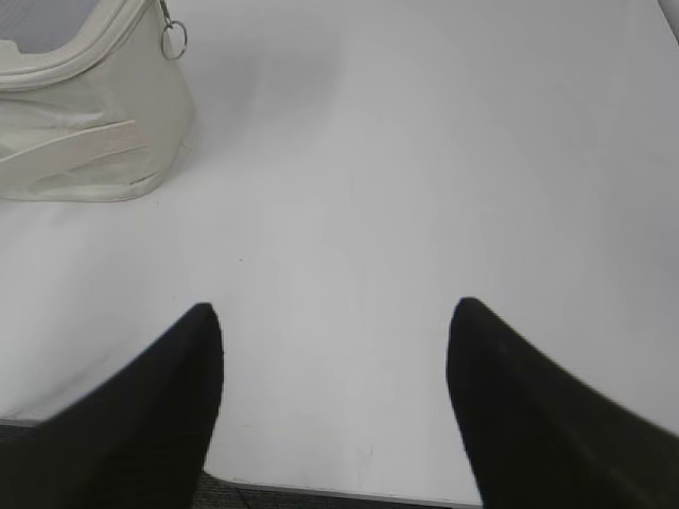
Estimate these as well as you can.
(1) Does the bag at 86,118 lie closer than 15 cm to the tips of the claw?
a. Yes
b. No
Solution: b.
